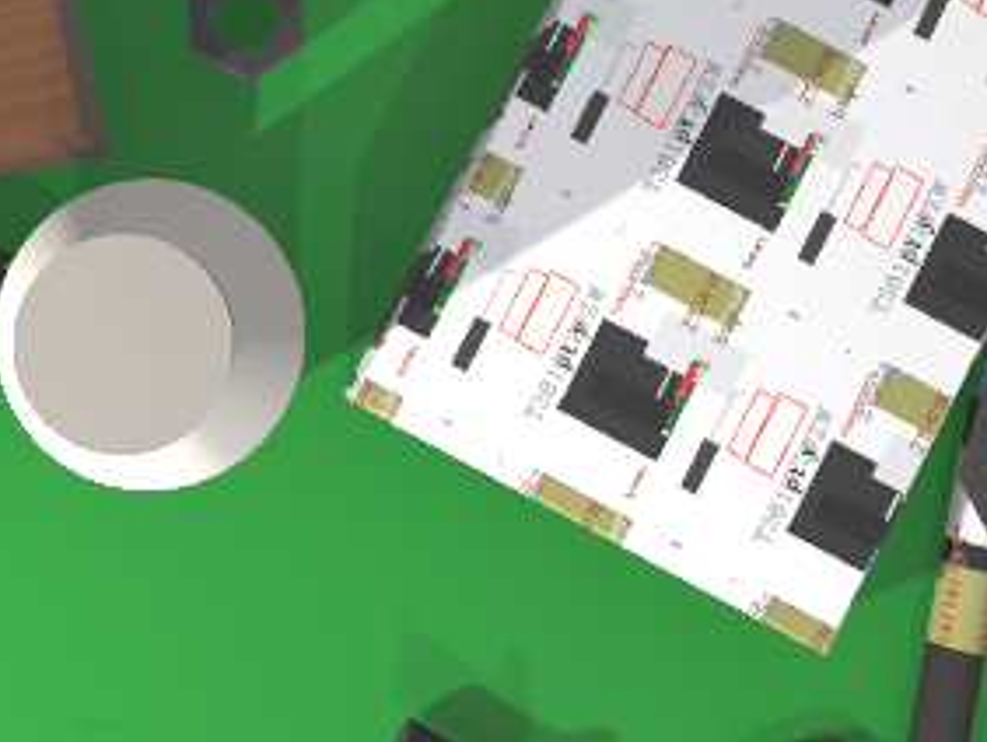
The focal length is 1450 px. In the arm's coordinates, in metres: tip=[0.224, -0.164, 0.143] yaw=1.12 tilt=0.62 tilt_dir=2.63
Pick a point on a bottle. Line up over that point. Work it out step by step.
Bottle: pixel (148, 334)
Going straight down, the gripper lands at: (224, 356)
Error right in the image ≈ -0.010 m
Error up in the image ≈ 0.004 m
Image right, in the arm's axes = (cos(yaw), sin(yaw)) = (cos(1.12), sin(1.12)) = (0.436, 0.900)
Image up, in the arm's axes = (-sin(yaw), cos(yaw)) = (-0.900, 0.436)
Move = error right × image right + error up × image up = -0.010 × (0.436, 0.900) + 0.004 × (-0.900, 0.436) = (-0.008, -0.007) m
Target = tip + move = (0.224, -0.164) + (-0.008, -0.007) = (0.216, -0.171) m
Length of the move = √((-0.008)² + (-0.007)²) = 0.011 m
Already lined up (within 0.02 m)? 0.011 < 0.02, so yes
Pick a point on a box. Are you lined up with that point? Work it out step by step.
Box: pixel (740, 225)
Going straight down, the gripper lands at: (224, 356)
Error right in the image ≈ 0.112 m
Error up in the image ≈ 0.022 m
Image right, in the arm's axes = (cos(yaw), sin(yaw)) = (cos(1.12), sin(1.12)) = (0.436, 0.900)
Image up, in the arm's axes = (-sin(yaw), cos(yaw)) = (-0.900, 0.436)
Move = error right × image right + error up × image up = 0.112 × (0.436, 0.900) + 0.022 × (-0.900, 0.436) = (0.029, 0.110) m
Target = tip + move = (0.224, -0.164) + (0.029, 0.110) = (0.253, -0.054) m
Length of the move = √(0.029² + 0.110²) = 0.114 m
Lined up (within 0.02 m)? 0.114 ≥ 0.02, so no
